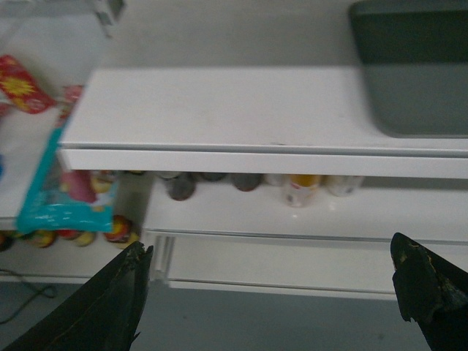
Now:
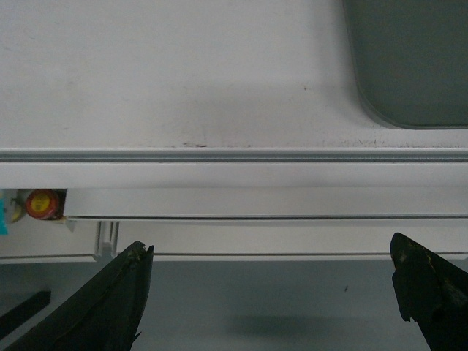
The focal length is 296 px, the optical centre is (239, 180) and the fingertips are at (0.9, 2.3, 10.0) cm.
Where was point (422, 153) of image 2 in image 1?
[415, 151]
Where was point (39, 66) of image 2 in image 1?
[187, 103]
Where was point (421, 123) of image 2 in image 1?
[414, 132]
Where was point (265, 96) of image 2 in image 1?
[318, 120]
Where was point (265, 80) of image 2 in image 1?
[317, 111]
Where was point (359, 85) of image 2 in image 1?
[373, 110]
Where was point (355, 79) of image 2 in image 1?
[370, 110]
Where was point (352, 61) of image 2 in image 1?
[368, 101]
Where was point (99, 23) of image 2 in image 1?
[221, 82]
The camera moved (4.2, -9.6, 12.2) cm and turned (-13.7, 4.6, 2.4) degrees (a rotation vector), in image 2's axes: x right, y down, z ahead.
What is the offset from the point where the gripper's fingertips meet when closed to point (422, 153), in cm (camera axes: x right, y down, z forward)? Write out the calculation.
In image 1: (415, 151)
Lens distortion: small
Corrected for the turn = (415, 151) rotated by (13.7, -4.6, -2.4) degrees = (390, 72)
Disparity in y = 72 − 153 = -81 px
Pixels from centre = 72 − 180 = -108 px
Depth = (focal length × move down − pixels from centre × move ahead) / disparity = (296 × (-9.6) − (-108) × 12.2) / (-81) = (-2841.6 − (-1317.6)) / (-81) = -1524 / (-81) = 18.8 cm
Right of the camera = (x − centre x) × depth / focal length = (422 − 239) × 18.8 / 296 = 11.6 cm
Down from the camera = (y − centre y) × depth / focal length = (153 − 180) × 18.8 / 296 = -1.7 cm
Offset = (right, down, depth) − fingertips = (11.6, -1.7, 18.8) − (0.9, 2.3, 10.0) = (10.7, -4.0, 8.8) cm
Between the fingers? no
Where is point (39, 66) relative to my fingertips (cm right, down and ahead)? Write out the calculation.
In image 1: (187, 103)
Lens distortion: small
Corrected for the turn = (187, 103) rotated by (13.7, -4.6, -2.4) degrees = (150, 21)
Disparity in x = 150 − 39 = 111 px
Pixels from centre = 150 − 239 = -89 px
Depth = (focal length × move right − pixels from centre × move ahead) / disparity = (296 × 4.2 − (-89) × 12.2) / 111 = (1243.2 − (-1085.8)) / 111 = 2329 / 111 = 21.0 cm
Right of the camera ≈ -14.3 cm
Down from the camera ≈ -8.2 cm
Offset = (right, down, depth) − fingertips = (-14.3, -8.2, 21.0) − (0.9, 2.3, 10.0) = (-15.2, -10.5, 11.0) cm
Between the fingers? no
